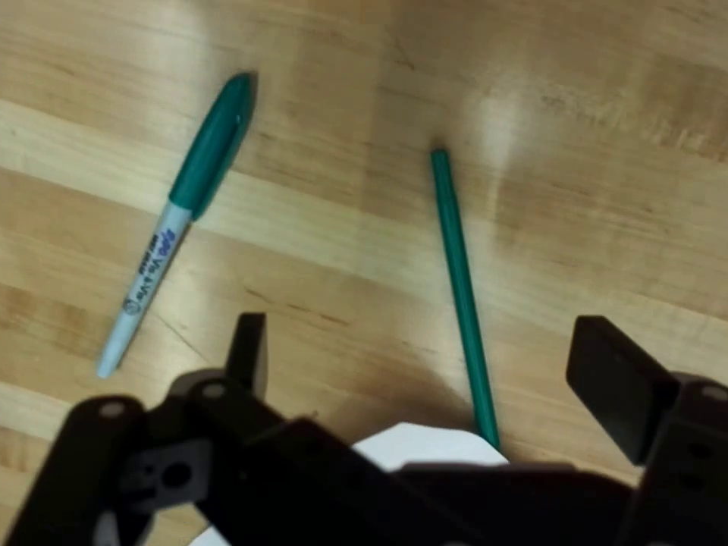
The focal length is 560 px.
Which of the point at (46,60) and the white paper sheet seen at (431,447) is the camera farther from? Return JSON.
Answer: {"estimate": "white paper sheet seen at (431,447)"}
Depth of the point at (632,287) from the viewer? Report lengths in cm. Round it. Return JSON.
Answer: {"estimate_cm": 22}
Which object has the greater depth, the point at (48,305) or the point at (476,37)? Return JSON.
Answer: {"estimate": "point at (48,305)"}
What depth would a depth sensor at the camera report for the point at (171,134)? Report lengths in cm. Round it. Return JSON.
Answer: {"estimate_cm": 21}
